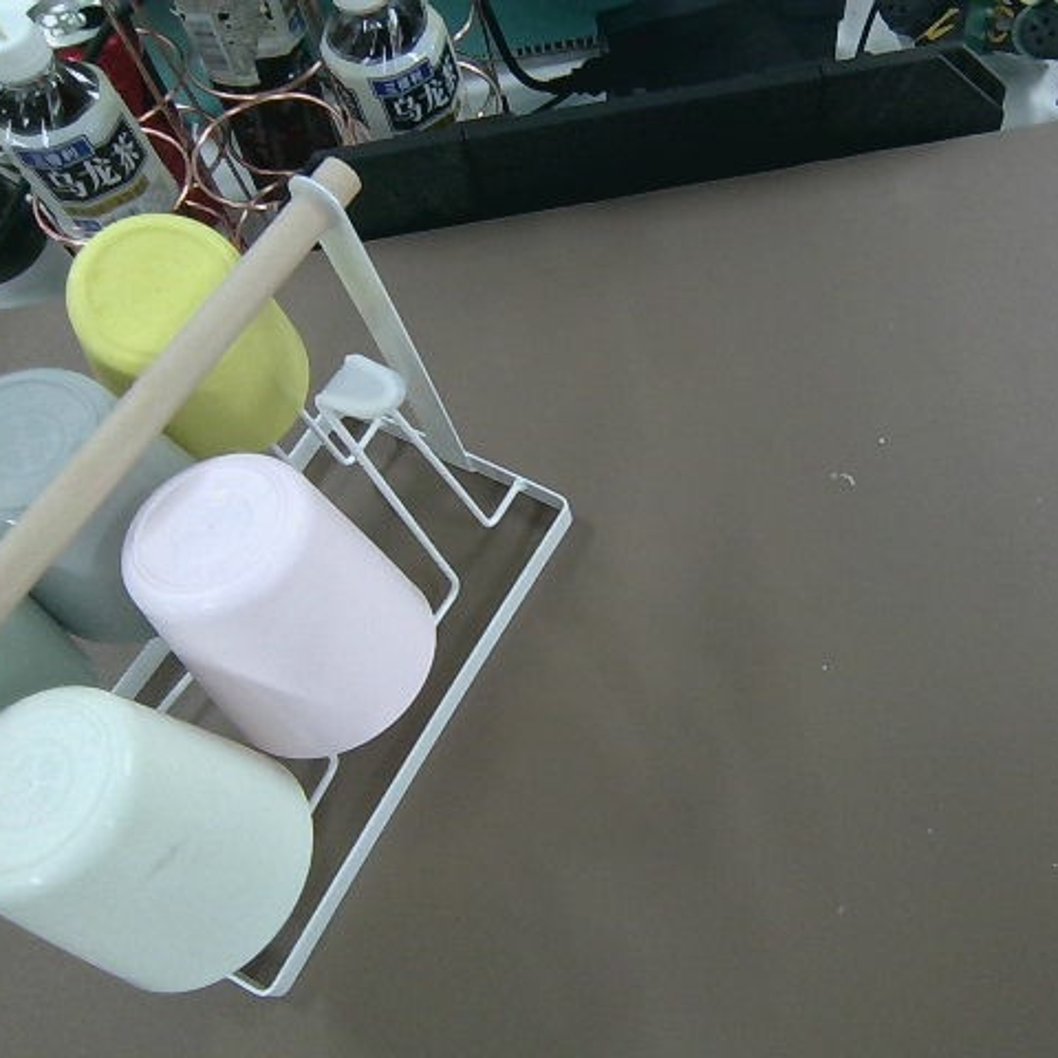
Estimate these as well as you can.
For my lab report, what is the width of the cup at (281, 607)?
approximately 6.2 centimeters

